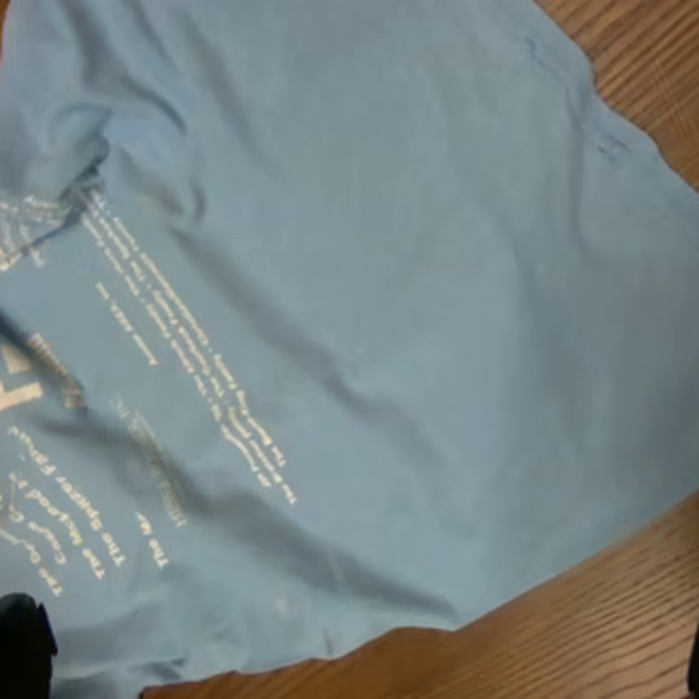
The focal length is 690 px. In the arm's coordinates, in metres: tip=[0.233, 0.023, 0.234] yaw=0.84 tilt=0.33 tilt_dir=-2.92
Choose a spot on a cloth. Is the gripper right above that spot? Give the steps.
Cloth: pixel (241, 333)
Where the gripper would land: (516, 338)
Error right in the image: about -0.143 m
Error up in the image: about -0.006 m
Image right, in the arm's axes = (cos(yaw), sin(yaw)) = (cos(0.84), sin(0.84)) = (0.667, 0.745)
Image up, in the arm's axes = (-sin(yaw), cos(yaw)) = (-0.745, 0.667)
Move = error right * image right + error up * image up = -0.143 * (0.667, 0.745) + (-0.006) * (-0.745, 0.667) = (-0.091, -0.111) m
Goal = tip + move = (0.233, 0.023) + (-0.091, -0.111) = (0.142, -0.088) m
Length of the move = sqrt((-0.091)^2 + (-0.111)^2) = 0.144 m
Lined up (within 0.02 m)? 0.144 >= 0.02, so no
